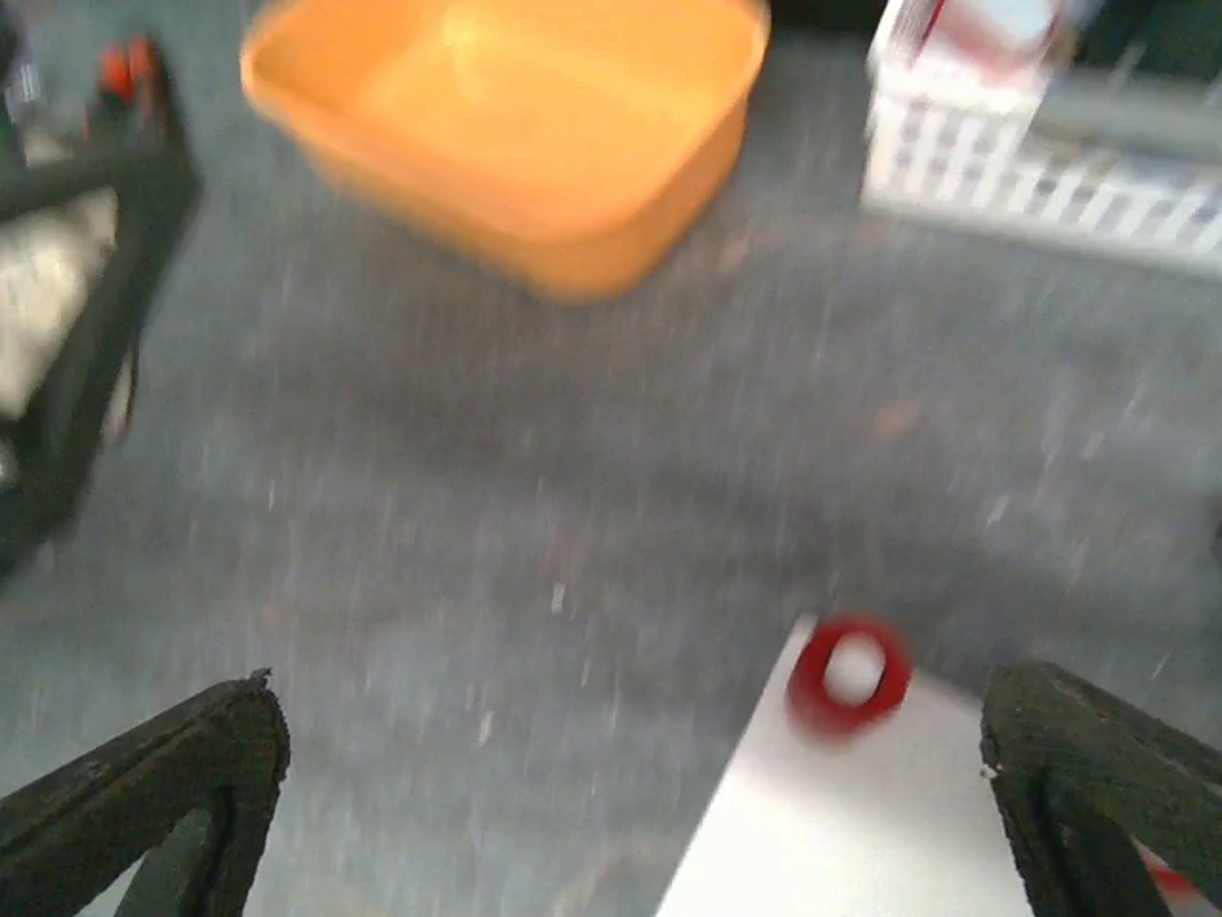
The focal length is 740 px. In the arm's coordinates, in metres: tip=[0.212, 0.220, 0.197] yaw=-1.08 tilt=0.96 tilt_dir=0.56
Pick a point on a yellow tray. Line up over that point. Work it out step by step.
Yellow tray: at (554, 138)
Where the gripper would land: (669, 796)
Error right in the picture ≈ -0.052 m
Error up in the picture ≈ 0.326 m
Picture right, in the arm's axes = (cos(yaw), sin(yaw)) = (cos(-1.08), sin(-1.08)) = (0.471, -0.882)
Picture up, in the arm's axes = (-sin(yaw), cos(yaw)) = (0.882, 0.471)
Move = error right * picture right + error up * picture up = -0.052 * (0.471, -0.882) + 0.326 * (0.882, 0.471) = (0.263, 0.199) m
New position = tip + move = (0.212, 0.220) + (0.263, 0.199) = (0.475, 0.419) m
Length of the move = sqrt(0.263^2 + 0.199^2) = 0.330 m
Lined up already (within 0.02 m)? 0.330 >= 0.02, so no
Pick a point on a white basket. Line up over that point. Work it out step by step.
White basket: at (951, 161)
Where the gripper would land: (669, 796)
Error right in the picture ≈ 0.128 m
Error up in the picture ≈ 0.240 m
Picture right, in the arm's axes = (cos(yaw), sin(yaw)) = (cos(-1.08), sin(-1.08)) = (0.471, -0.882)
Picture up, in the arm's axes = (-sin(yaw), cos(yaw)) = (0.882, 0.471)
Move = error right * picture right + error up * picture up = 0.128 * (0.471, -0.882) + 0.240 * (0.882, 0.471) = (0.272, 0.000) m
New position = tip + move = (0.212, 0.220) + (0.272, 0.000) = (0.484, 0.220) m
Length of the move = sqrt(0.272^2 + 0.000^2) = 0.272 m
Lined up already (within 0.02 m)? 0.272 >= 0.02, so no
